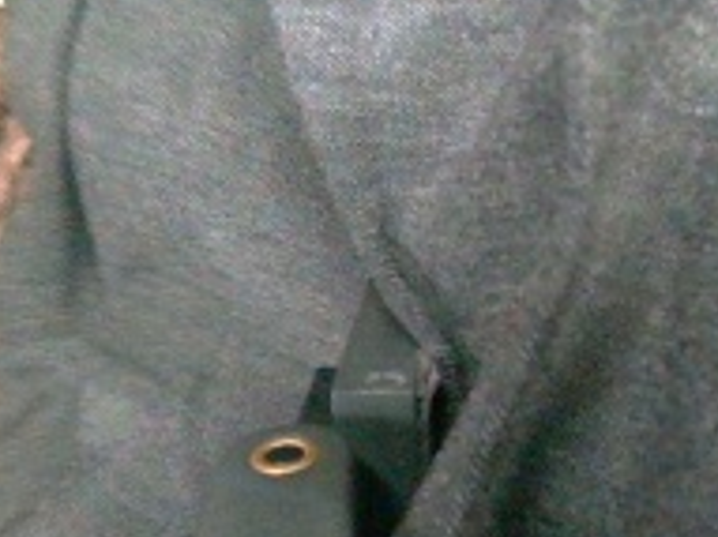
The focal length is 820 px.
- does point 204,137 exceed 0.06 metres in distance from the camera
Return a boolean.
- true
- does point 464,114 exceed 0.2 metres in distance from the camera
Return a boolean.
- false
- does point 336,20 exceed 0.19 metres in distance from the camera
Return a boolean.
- false
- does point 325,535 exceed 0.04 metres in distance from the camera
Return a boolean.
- true
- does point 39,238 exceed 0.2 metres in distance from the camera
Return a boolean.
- false
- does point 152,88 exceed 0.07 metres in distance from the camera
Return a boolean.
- true
